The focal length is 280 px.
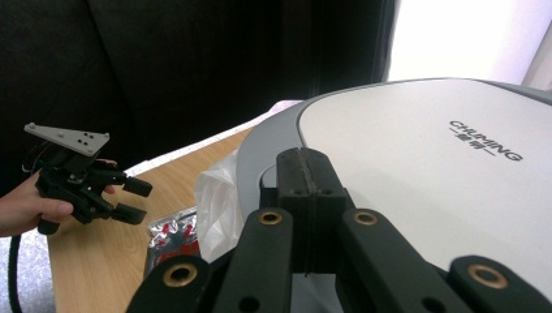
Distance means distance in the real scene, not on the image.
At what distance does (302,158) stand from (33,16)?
3.823ft

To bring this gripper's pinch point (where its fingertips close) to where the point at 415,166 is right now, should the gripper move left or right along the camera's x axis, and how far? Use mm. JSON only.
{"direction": "right", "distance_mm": 55}

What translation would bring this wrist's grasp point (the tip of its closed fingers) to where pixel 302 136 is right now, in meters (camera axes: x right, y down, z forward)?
(0.006, -0.017, 0.044)

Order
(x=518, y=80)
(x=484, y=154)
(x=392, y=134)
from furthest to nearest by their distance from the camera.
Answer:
(x=518, y=80), (x=392, y=134), (x=484, y=154)

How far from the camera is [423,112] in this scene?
0.539 feet

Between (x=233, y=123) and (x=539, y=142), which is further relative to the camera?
(x=233, y=123)

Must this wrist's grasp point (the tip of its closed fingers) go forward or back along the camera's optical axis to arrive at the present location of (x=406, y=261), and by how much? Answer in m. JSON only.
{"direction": "back", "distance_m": 0.056}

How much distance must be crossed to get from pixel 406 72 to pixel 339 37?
48.8cm

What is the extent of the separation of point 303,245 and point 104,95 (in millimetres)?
1259

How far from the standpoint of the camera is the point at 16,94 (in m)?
0.922

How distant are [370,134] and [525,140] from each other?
0.234 feet

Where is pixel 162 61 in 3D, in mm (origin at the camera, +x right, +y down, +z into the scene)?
(-477, -396, 1187)

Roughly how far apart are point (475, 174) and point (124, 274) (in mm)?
408

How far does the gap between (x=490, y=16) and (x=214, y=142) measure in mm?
1481

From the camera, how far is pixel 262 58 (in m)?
1.488

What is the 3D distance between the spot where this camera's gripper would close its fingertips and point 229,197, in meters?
0.043

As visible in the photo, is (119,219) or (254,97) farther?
(254,97)

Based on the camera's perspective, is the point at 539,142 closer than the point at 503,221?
No

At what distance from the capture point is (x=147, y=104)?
123.1 centimetres

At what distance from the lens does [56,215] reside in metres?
0.350

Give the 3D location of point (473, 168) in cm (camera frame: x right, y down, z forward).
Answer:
(8.6, 0.6, 12.2)

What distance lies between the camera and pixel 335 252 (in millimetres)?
80

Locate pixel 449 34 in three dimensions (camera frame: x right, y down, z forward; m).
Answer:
(0.916, -0.638, 1.475)

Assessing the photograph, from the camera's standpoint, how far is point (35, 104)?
969 mm

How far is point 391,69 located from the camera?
178.3 centimetres

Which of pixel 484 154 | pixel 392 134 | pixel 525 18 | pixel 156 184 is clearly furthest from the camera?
pixel 525 18

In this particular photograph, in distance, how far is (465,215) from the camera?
4.10 inches
